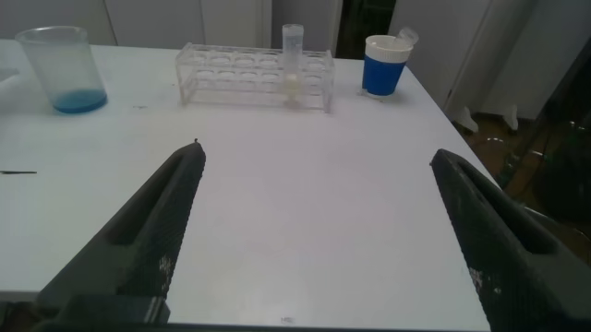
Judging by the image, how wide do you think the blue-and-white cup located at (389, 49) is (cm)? About 6.7 cm.
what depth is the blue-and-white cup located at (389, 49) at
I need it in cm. About 47.3 cm.
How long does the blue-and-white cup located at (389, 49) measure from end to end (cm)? About 10.0 cm.
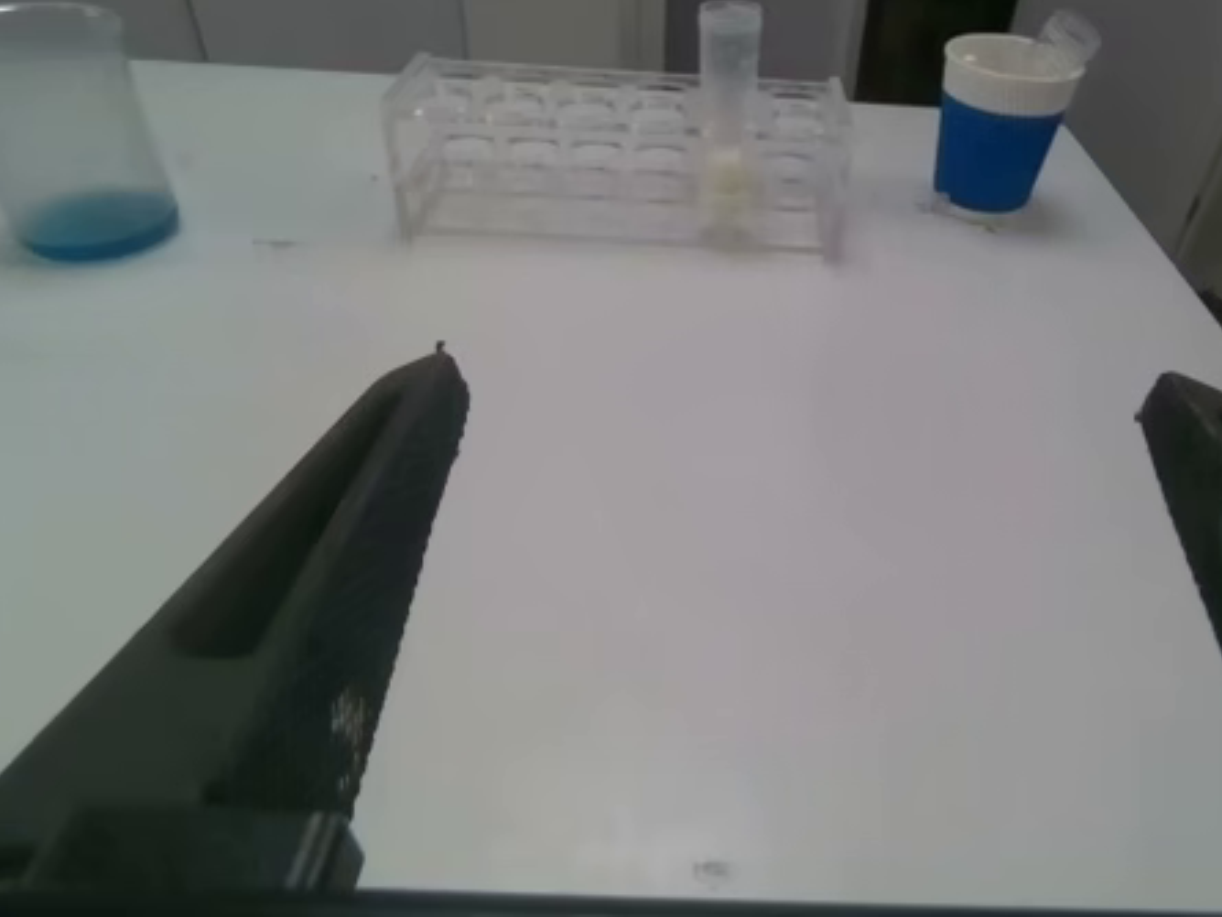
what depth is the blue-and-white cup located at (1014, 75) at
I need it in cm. About 51.7 cm.
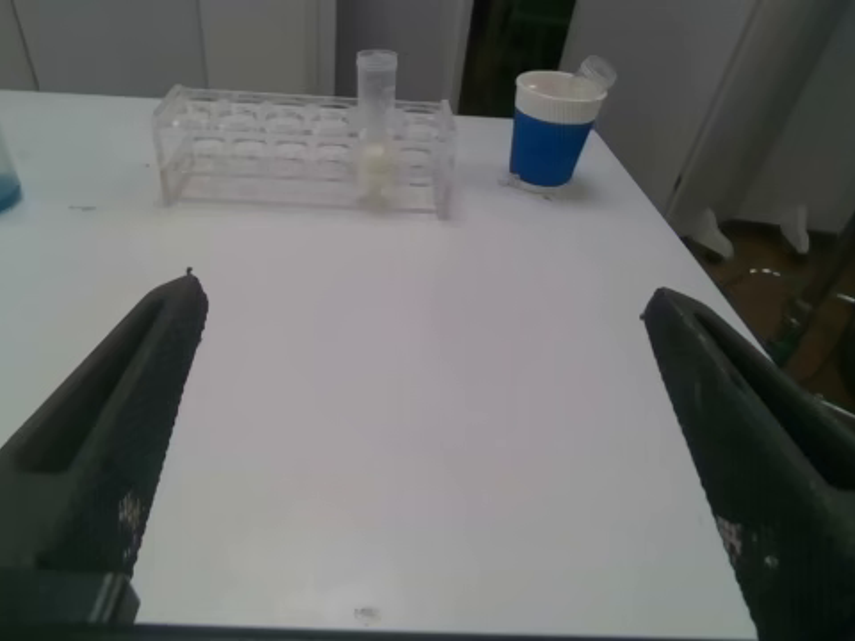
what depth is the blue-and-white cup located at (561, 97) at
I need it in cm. About 51.5 cm.
